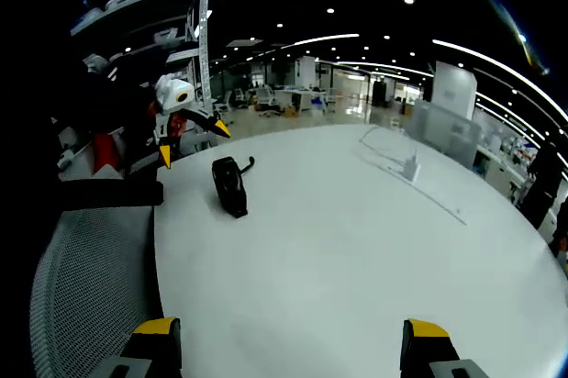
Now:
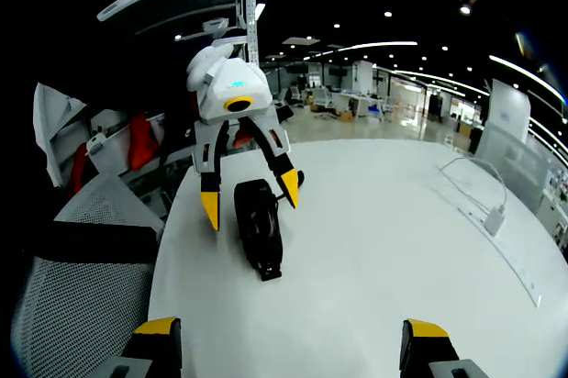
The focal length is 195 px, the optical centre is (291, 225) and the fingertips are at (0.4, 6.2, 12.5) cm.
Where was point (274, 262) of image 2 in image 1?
[242, 206]
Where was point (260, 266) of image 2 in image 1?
[232, 210]
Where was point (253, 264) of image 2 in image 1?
[227, 210]
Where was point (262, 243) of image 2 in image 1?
[232, 193]
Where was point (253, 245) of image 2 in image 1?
[226, 195]
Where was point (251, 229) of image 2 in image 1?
[227, 184]
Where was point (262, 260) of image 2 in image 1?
[233, 205]
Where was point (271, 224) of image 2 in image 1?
[238, 180]
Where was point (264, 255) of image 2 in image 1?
[234, 201]
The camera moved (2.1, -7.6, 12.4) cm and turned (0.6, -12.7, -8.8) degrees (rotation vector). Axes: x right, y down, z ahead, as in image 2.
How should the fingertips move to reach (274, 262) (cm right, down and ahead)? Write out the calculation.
In image 1: (242, 206)
Lens distortion: small
Without the rotation = (242, 206) rotated by (-0.6, 12.7, 8.8) degrees = (289, 205)
Shift in y = 205 − 262 = -57 px
Pixels from centre = 205 − 225 = -20 px
Depth = (focal length × move down − pixels from centre × move ahead) / shift = (195 × (-7.6) − (-20) × 12.4) / (-57) = (-1482 − (-248)) / (-57) = -1234 / (-57) = 21.6 cm
Right of the camera = (x − centre x) × depth / focal length = (274 − 291) × 21.6 / 195 = -1.9 cm
Down from the camera = (y − centre y) × depth / focal length = (262 − 225) × 21.6 / 195 = 4.1 cm
From the fingertips = (right, down, depth) − fingertips = (-1.9, 4.1, 21.6) − (0.4, 6.2, 12.5) = (-2.3, -2.1, 9.1) cm
If I closed now, would that point be between the fingertips? no
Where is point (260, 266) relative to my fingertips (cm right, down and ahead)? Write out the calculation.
In image 1: (232, 210)
Lens distortion: small
Without the rotation = (232, 210) rotated by (-0.6, 12.7, 8.8) degrees = (279, 207)
Shift in y = 207 − 266 = -59 px
Pixels from centre = 207 − 225 = -18 px
Depth = (focal length × move down − pixels from centre × move ahead) / shift = (195 × (-7.6) − (-18) × 12.4) / (-59) = (-1482 − (-223.2)) / (-59) = -1258.8 / (-59) = 21.3 cm
Right of the camera ≈ -3.5 cm
Down from the camera ≈ 4.7 cm
From the fingertips = (right, down, depth) − fingertips = (-3.5, 4.7, 21.3) − (0.4, 6.2, 12.5) = (-3.9, -1.5, 8.8) cm
If I closed now, would that point be between the fingertips? no
